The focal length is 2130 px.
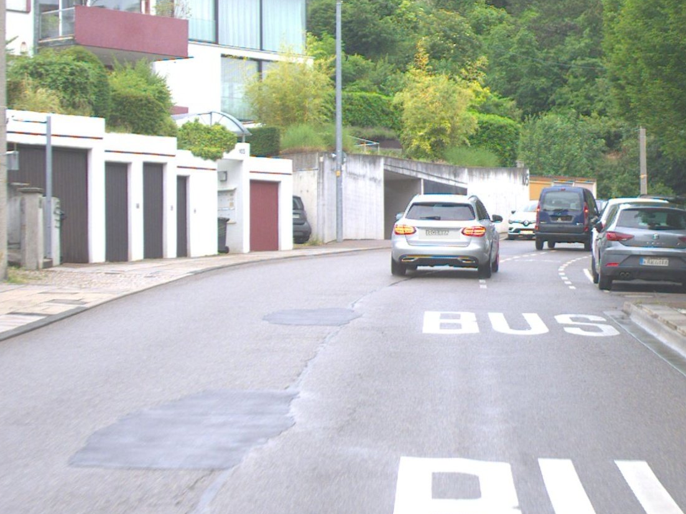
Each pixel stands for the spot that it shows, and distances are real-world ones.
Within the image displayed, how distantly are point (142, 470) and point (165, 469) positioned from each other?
13 cm

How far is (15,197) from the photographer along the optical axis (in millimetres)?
32298

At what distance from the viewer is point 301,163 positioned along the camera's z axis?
62048mm

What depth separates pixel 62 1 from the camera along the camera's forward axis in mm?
70095

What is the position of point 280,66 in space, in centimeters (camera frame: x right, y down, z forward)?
(-209, -630, 7108)

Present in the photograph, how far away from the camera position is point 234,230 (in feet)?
177

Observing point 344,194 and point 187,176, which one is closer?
point 187,176

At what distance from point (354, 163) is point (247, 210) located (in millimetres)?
10048

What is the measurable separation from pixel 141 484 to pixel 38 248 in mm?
25487

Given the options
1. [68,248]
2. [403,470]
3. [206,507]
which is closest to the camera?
[206,507]

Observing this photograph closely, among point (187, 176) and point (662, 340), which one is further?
point (187, 176)

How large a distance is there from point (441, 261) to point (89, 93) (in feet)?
40.0

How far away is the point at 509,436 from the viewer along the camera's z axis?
44.5 feet

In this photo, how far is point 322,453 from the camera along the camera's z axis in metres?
12.5

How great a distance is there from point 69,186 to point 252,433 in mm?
24797

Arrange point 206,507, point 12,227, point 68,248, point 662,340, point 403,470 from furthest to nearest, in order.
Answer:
point 68,248 > point 12,227 > point 662,340 > point 403,470 > point 206,507

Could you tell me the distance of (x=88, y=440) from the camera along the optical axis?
43.4 feet

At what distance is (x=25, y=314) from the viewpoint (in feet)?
77.0

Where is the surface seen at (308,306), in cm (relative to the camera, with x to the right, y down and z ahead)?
(-43, 62, 2673)

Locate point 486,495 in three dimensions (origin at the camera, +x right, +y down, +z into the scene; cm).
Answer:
(75, 123, 1109)

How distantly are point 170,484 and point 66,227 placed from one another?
2701 cm

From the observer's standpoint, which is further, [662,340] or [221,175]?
[221,175]

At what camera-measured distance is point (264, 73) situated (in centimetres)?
7058
